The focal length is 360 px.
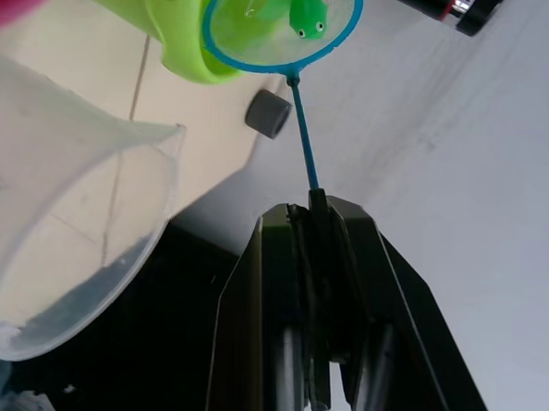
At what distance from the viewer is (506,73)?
0.481m

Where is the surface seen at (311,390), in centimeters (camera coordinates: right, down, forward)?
(0.7, 3.4, 6.6)

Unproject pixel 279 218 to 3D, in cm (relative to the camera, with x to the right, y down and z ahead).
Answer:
(0.1, 0.3, 8.0)

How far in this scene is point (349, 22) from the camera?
0.161 metres

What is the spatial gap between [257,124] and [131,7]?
373mm

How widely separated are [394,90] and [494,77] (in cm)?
13.3

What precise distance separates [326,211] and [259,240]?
2.0 cm

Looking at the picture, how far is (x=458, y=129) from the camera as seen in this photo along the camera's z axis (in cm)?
53.4

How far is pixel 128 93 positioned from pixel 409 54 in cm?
41.1

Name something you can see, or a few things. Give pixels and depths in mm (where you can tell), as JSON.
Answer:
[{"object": "green fish", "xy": [304, 12], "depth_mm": 159}, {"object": "clear plastic cup", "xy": [57, 200]}]

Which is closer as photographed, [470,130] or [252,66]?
[252,66]

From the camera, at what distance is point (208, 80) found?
0.174 metres

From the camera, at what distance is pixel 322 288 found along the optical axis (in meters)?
0.070

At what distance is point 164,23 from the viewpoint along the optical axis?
150mm

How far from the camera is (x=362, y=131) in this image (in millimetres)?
587

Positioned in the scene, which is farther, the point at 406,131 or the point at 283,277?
the point at 406,131

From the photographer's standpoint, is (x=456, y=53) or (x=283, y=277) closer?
(x=283, y=277)

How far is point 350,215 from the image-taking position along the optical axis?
77 mm
